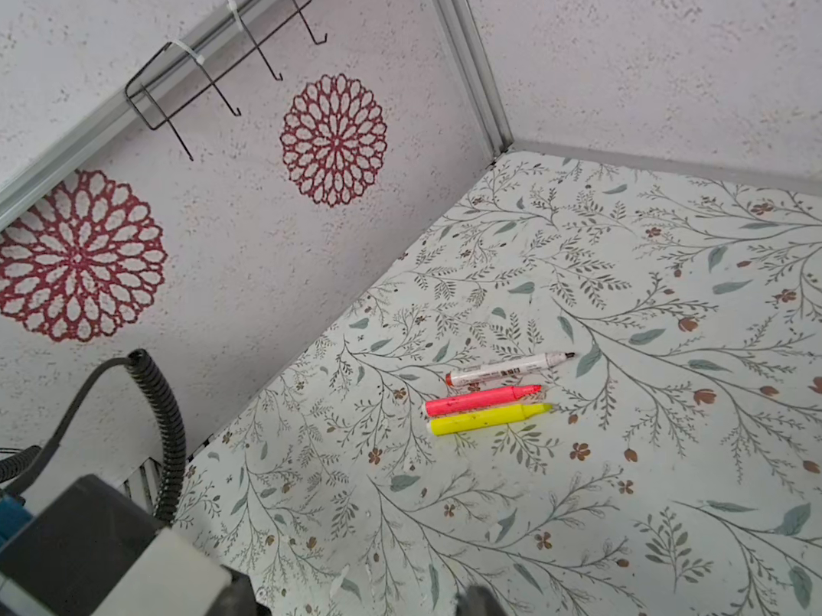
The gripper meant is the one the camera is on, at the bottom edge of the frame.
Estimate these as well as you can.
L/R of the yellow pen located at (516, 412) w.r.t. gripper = right
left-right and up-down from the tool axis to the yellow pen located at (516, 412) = 6.2 inches right, 8.0 inches down
